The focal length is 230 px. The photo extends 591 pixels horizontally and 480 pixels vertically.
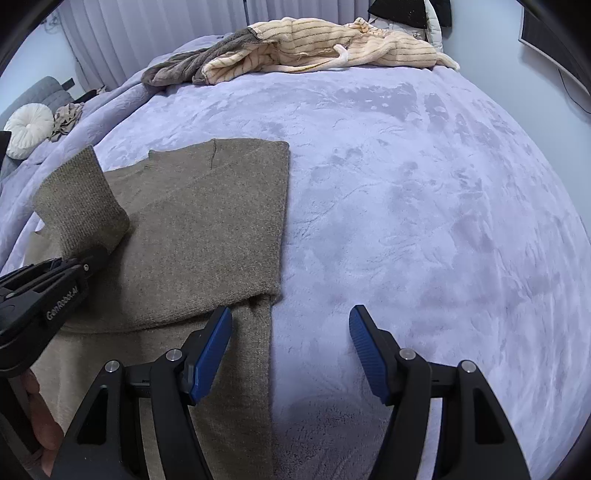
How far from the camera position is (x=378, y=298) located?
5.52 inches

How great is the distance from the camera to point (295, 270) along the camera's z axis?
0.518 ft

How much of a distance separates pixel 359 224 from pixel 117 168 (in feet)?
1.15

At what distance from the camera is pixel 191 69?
1.157 ft

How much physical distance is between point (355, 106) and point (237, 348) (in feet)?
1.00

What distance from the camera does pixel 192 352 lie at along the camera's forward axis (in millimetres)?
77

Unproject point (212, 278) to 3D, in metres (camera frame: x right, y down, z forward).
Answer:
(-0.050, 0.016, 0.142)

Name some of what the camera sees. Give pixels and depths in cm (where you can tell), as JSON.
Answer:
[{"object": "sweater", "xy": [207, 229], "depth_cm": 16.8}, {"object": "raised cuff", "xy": [81, 199]}]

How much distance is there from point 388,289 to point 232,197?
0.14 m

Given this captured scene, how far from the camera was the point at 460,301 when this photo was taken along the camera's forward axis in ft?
0.43

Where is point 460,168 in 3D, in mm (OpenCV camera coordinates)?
(190, -94, 187)

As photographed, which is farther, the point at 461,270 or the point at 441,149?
the point at 441,149

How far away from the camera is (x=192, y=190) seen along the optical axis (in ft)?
0.65

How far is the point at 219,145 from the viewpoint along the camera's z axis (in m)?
0.23

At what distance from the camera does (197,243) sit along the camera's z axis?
0.16 m

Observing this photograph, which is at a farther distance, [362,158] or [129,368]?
[362,158]

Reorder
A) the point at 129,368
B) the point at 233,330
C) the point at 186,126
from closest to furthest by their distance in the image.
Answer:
the point at 129,368
the point at 233,330
the point at 186,126

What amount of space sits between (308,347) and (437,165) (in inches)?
8.69
